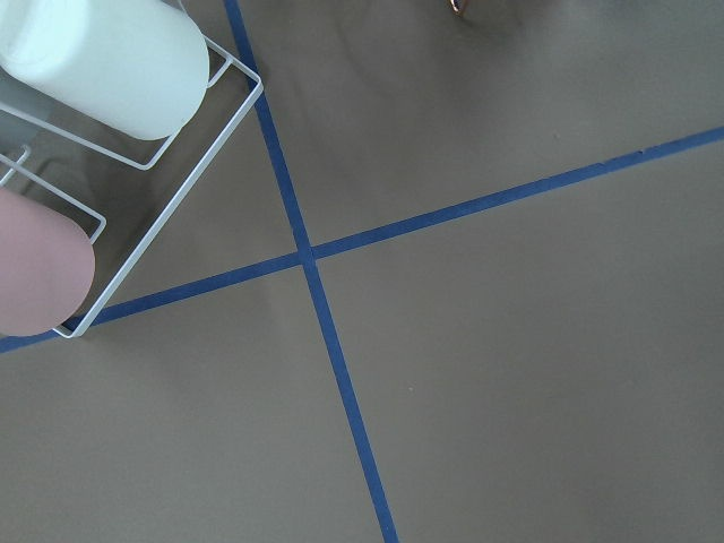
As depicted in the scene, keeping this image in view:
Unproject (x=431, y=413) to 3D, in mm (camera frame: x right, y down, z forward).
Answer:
(50, 101, 385)

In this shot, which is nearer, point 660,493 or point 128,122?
point 128,122

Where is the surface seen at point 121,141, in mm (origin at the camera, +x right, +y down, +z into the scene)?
(-173, -95, 378)

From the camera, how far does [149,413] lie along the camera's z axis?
373 millimetres

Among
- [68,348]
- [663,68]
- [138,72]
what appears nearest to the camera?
[138,72]

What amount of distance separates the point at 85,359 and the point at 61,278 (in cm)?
10.1

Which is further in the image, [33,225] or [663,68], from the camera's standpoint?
[663,68]

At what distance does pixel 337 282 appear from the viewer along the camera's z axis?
1.261 feet

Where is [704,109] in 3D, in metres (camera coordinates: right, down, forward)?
(0.263, -0.128, 0.404)

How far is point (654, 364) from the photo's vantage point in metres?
0.395

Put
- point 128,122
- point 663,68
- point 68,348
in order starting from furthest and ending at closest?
point 663,68, point 68,348, point 128,122

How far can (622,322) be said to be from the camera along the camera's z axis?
1.295 feet

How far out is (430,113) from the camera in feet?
1.287

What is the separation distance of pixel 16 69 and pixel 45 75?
13 millimetres

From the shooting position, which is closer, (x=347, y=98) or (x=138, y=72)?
(x=138, y=72)

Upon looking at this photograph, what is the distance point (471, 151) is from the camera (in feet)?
1.289

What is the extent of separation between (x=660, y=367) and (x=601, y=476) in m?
0.093

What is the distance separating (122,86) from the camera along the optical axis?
256 mm

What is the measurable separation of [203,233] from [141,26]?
157mm

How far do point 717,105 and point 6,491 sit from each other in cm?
59.7

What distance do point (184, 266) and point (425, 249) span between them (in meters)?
0.175

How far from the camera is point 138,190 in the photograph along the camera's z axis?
1.240 ft

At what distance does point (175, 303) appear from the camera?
37.7 centimetres
